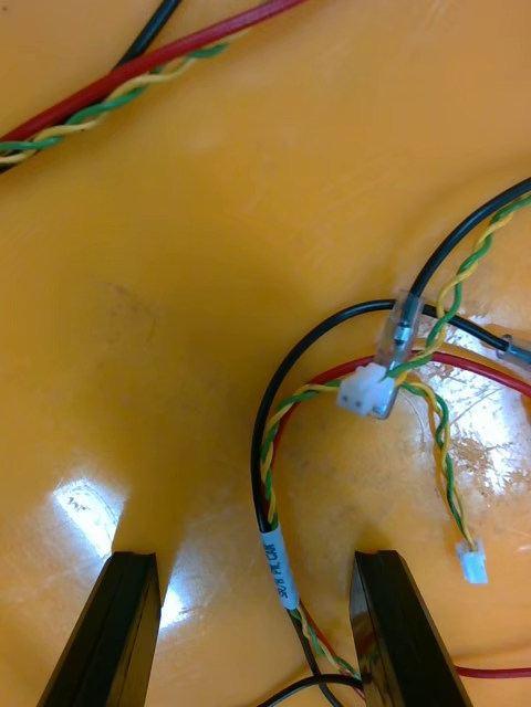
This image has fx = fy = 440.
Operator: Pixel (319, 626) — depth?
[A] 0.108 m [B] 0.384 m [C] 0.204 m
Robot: [A] 0.108 m
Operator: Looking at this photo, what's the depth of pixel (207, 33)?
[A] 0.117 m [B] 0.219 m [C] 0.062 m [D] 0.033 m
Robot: [C] 0.062 m
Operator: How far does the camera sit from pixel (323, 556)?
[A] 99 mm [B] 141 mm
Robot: [A] 99 mm
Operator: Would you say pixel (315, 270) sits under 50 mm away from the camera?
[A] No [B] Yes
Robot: [A] No
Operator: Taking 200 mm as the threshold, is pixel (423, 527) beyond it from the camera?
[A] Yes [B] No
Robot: [B] No
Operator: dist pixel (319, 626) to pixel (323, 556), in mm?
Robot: 24 mm
